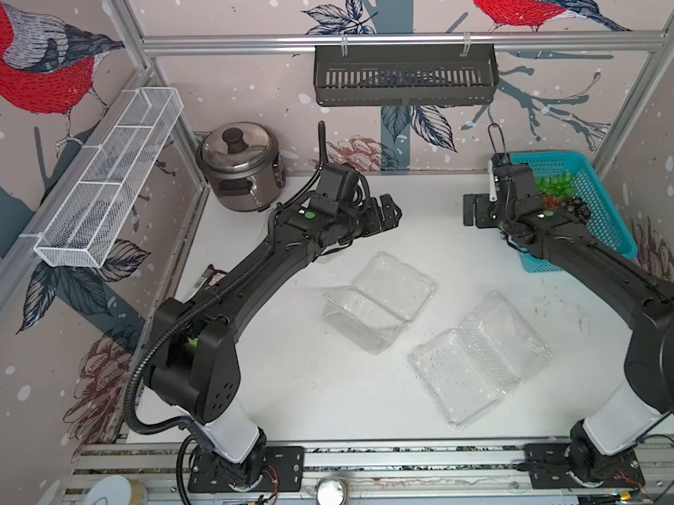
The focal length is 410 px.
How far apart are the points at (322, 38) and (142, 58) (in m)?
0.418
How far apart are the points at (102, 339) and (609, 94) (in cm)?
130.9
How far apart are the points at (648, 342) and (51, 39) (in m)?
1.025
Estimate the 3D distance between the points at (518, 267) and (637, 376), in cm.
53.6
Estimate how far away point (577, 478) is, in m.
0.723
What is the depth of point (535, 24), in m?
0.949
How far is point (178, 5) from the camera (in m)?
0.903
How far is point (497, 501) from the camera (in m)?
0.718
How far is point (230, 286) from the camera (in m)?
0.499
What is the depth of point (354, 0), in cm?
91.2
